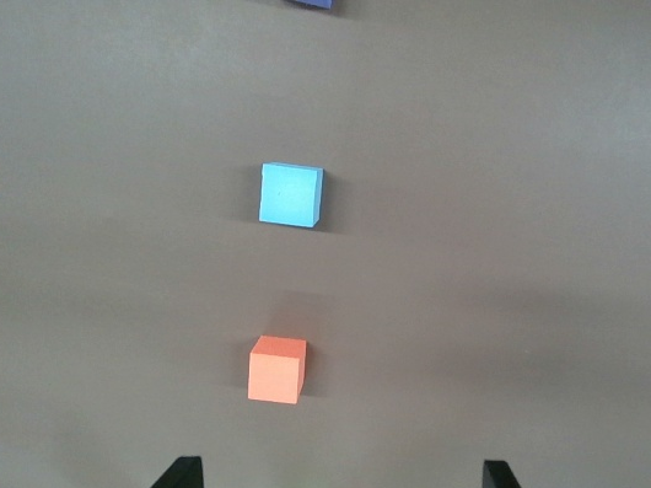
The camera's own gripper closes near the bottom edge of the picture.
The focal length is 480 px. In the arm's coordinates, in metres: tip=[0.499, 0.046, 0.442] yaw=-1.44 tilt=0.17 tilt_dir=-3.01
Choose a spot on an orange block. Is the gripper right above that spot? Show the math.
Orange block: at (275, 377)
Where the gripper would land: (366, 245)
Error right in the picture ≈ -0.112 m
Error up in the picture ≈ -0.153 m
Picture right, in the arm's axes = (cos(yaw), sin(yaw)) = (cos(-1.44), sin(-1.44)) = (0.130, -0.991)
Picture up, in the arm's axes = (-sin(yaw), cos(yaw)) = (0.991, 0.130)
Move = error right · picture right + error up · picture up = -0.112 · (0.130, -0.991) + (-0.153) · (0.991, 0.130) = (-0.166, 0.091) m
New position = tip + move = (0.499, 0.046) + (-0.166, 0.091) = (0.333, 0.137) m
Distance to move = √((-0.166)² + 0.091²) = 0.189 m
Lined up (within 0.02 m)? 0.189 ≥ 0.02, so no
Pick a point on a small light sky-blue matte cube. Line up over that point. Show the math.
Small light sky-blue matte cube: at (290, 184)
Where the gripper would land: (366, 245)
Error right in the picture ≈ -0.081 m
Error up in the picture ≈ 0.076 m
Picture right, in the arm's axes = (cos(yaw), sin(yaw)) = (cos(-1.44), sin(-1.44)) = (0.130, -0.991)
Picture up, in the arm's axes = (-sin(yaw), cos(yaw)) = (0.991, 0.130)
Move = error right · picture right + error up · picture up = -0.081 · (0.130, -0.991) + 0.076 · (0.991, 0.130) = (0.065, 0.090) m
New position = tip + move = (0.499, 0.046) + (0.065, 0.090) = (0.564, 0.136) m
Distance to move = √(0.065² + 0.090²) = 0.111 m
Lined up before moving (within 0.02 m)? 0.111 ≥ 0.02, so no
